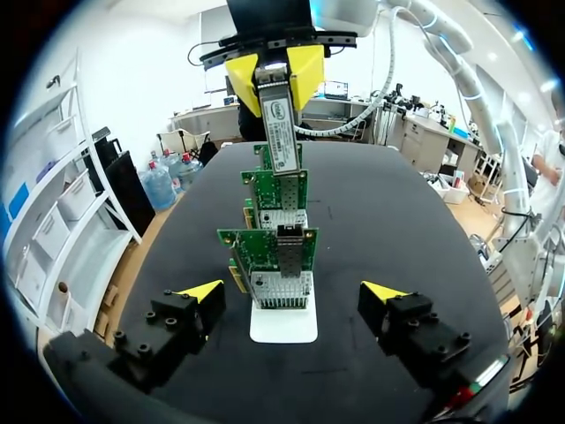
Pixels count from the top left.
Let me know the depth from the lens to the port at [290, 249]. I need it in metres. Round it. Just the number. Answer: 0.1
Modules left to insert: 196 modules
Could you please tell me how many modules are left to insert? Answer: There are 196 modules left to insert.
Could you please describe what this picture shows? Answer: A robot gripper with yellow fingertips holds a metal module above a dark table where green circuit boards stand in a row, with a lab-like room, shelves and water bottles in the background.
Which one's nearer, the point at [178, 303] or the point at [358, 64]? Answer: point at [178, 303]
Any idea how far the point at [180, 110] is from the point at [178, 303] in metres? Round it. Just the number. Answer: 3.1
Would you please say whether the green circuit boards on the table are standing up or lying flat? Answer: Standing upright
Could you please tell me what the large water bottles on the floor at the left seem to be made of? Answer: They seem to be made of clear, bluish plastic.
